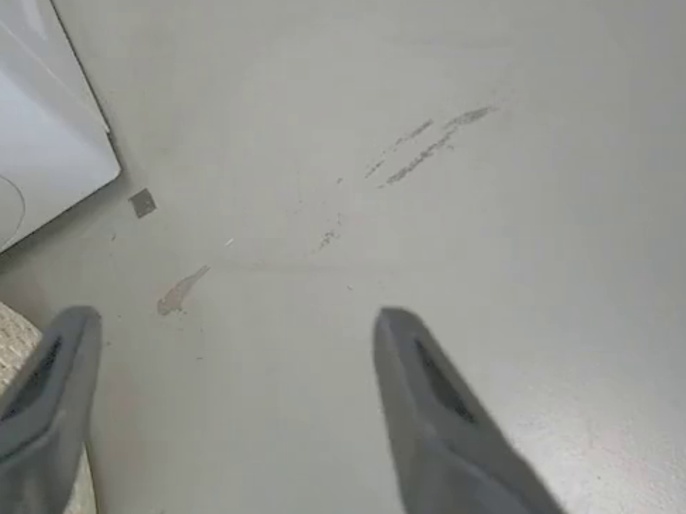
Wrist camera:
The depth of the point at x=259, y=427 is 443 mm.
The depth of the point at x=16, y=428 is 83 mm.
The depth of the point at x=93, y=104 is 537 mm.
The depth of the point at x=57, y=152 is 440 mm.
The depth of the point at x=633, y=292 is 430 mm.
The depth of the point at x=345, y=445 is 427 mm.
